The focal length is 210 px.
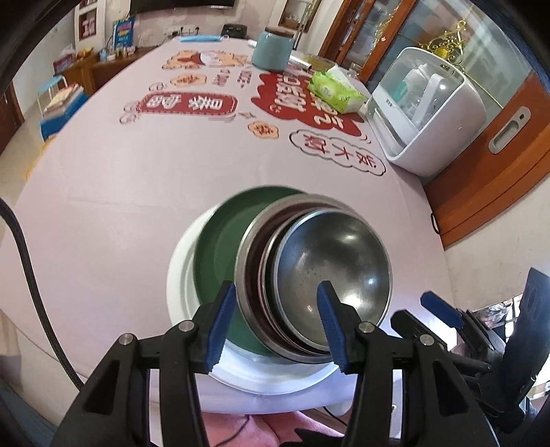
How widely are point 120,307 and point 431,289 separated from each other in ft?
1.555

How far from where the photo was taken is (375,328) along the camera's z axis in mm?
73

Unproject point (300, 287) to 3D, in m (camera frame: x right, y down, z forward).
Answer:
(0.020, 0.039, 0.150)

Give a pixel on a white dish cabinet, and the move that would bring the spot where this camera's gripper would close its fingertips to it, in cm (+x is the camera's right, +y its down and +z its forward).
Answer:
(426,106), offset (31.0, -29.2, 15.4)

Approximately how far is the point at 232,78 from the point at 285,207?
18.42 inches

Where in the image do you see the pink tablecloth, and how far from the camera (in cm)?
[137, 179], 24.5 cm

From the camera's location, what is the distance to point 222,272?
190 millimetres

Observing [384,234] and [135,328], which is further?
[384,234]

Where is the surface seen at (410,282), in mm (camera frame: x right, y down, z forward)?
(226, 80, 292)

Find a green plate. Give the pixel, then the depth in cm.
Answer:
(220, 248), 19.8 cm

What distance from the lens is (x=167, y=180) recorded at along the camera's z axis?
0.258 m

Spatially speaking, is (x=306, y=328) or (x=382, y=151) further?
(x=382, y=151)

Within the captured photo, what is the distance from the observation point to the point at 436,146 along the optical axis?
1.078 feet

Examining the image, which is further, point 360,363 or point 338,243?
point 338,243

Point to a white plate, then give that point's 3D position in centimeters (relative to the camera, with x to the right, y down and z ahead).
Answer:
(182, 275), at (-9.2, 4.1, 19.5)

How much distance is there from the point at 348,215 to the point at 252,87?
0.440 m

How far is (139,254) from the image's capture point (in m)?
0.207

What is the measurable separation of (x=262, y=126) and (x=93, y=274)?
0.358 meters

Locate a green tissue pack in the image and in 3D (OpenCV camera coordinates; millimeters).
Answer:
(335, 89), at (157, -367, 432)

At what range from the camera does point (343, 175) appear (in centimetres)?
35.2

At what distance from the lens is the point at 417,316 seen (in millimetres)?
268

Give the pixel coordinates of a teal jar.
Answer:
(273, 47)

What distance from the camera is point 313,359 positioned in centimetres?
14.8
